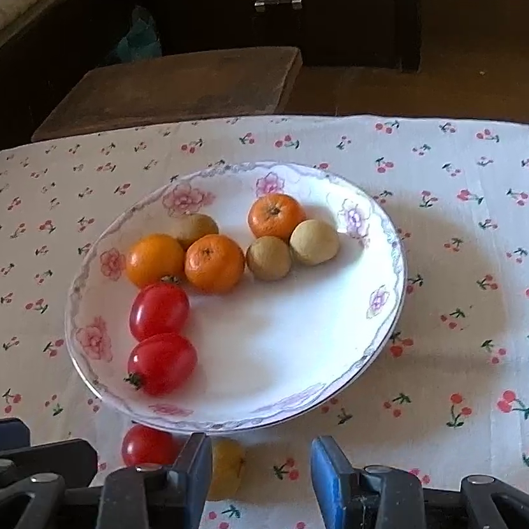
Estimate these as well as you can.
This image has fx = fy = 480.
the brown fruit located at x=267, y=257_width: 2.5 cm
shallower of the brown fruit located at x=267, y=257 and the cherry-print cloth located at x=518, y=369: the cherry-print cloth
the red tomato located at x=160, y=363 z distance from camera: 22.7 cm
